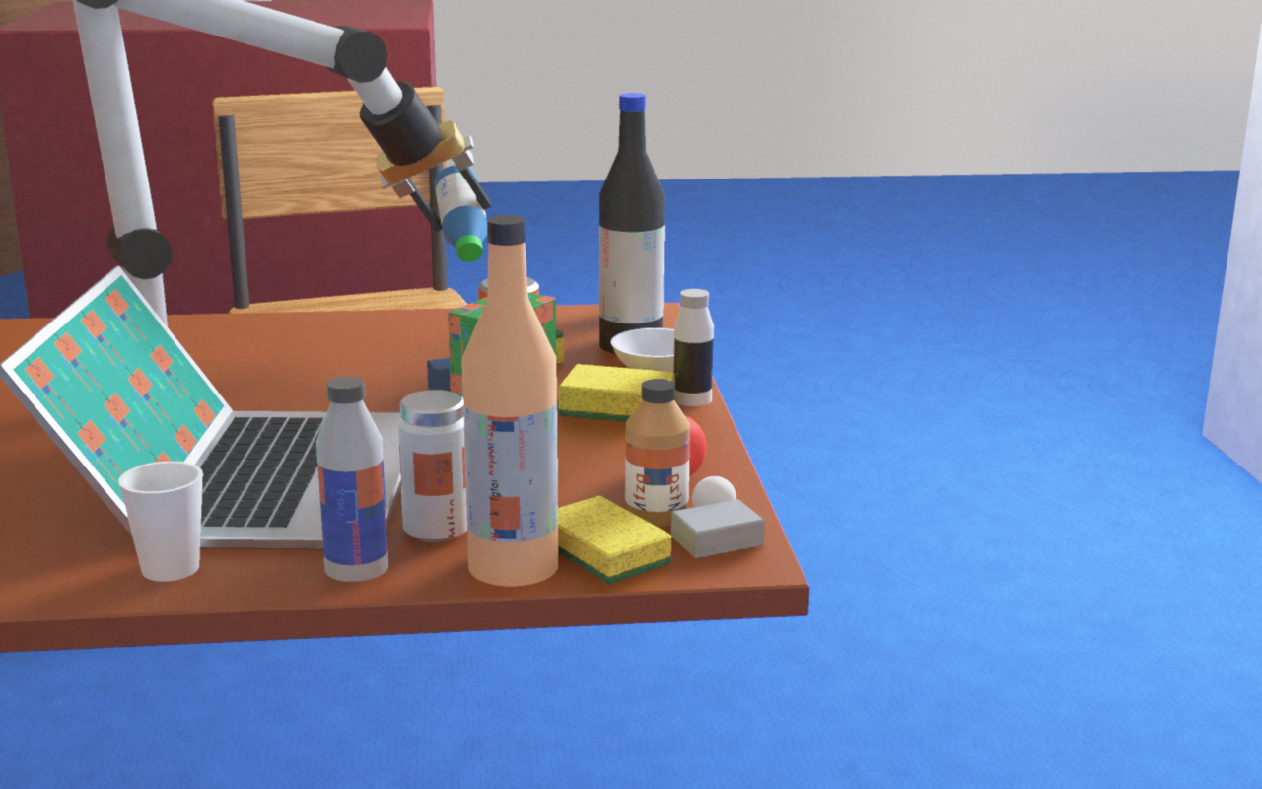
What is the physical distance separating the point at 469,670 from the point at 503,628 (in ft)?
4.374

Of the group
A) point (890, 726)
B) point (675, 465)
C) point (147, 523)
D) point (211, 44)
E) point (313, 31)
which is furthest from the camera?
point (211, 44)

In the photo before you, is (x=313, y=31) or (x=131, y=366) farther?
(x=313, y=31)

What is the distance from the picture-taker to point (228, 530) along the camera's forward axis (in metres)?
1.351

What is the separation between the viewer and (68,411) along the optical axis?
4.385 ft

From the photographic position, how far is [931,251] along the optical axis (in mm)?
5105

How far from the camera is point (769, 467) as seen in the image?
3.380 meters

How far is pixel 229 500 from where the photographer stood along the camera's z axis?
4.616ft

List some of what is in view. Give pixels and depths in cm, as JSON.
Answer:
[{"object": "bottle", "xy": [657, 455], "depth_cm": 136.7}, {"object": "block", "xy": [718, 529], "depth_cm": 133.0}]

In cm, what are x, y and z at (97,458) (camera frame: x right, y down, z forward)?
(-46.1, 5.5, 133.8)

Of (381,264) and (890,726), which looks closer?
(890,726)

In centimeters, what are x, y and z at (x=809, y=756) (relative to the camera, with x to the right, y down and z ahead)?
(27.0, 54.6, 233.5)

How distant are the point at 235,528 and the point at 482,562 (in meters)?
0.236

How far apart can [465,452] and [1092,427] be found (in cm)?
264.7

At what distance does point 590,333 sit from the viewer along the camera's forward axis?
191.3 centimetres

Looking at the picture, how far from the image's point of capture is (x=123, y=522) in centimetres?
133.3

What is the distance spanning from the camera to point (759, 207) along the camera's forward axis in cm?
566.3

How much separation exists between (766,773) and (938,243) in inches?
126.30
